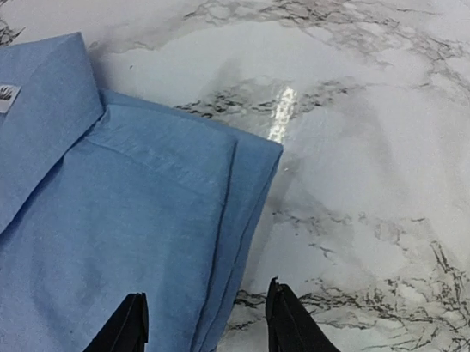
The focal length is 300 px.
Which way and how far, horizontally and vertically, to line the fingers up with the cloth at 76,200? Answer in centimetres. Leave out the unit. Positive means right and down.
-5.4, -1.7

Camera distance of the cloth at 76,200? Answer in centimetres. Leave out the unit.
12.3

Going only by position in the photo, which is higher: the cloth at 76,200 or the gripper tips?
the cloth at 76,200

